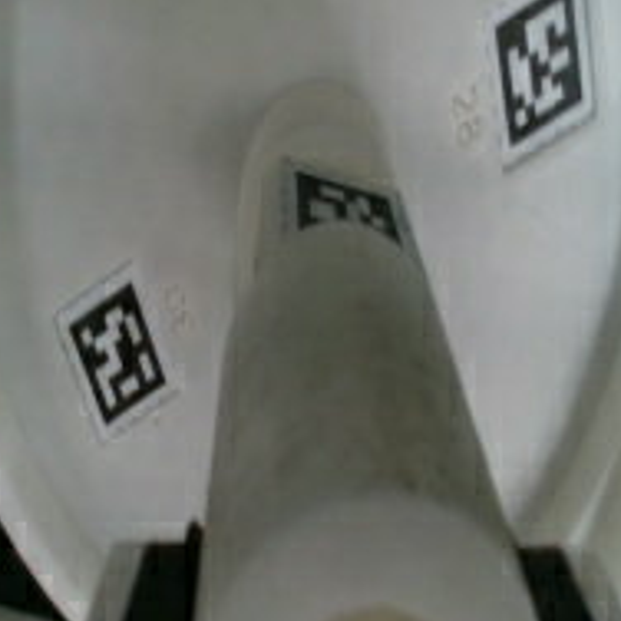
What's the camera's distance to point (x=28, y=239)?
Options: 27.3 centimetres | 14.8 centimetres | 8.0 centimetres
14.8 centimetres
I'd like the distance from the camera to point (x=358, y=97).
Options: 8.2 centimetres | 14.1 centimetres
14.1 centimetres
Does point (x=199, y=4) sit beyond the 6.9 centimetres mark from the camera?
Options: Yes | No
Yes
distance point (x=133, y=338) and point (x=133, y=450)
2.2 centimetres.
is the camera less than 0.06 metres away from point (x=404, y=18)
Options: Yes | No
No
